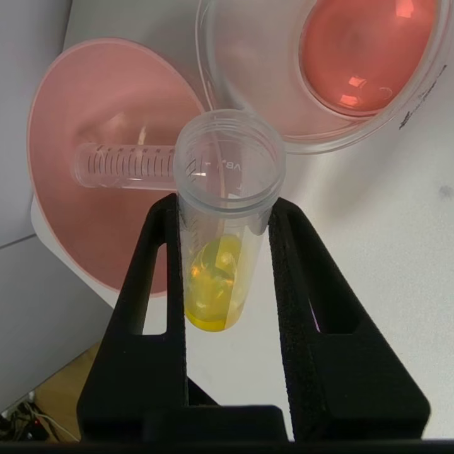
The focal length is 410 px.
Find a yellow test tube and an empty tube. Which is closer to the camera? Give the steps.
Yellow test tube: pixel (222, 221), depth ≈ 11.5 cm
Empty tube: pixel (123, 165), depth ≈ 26.4 cm
Comparison: 11.5 < 26.4
Answer: yellow test tube
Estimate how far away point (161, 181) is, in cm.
25.7
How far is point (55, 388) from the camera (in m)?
2.323
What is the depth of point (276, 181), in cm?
11.2
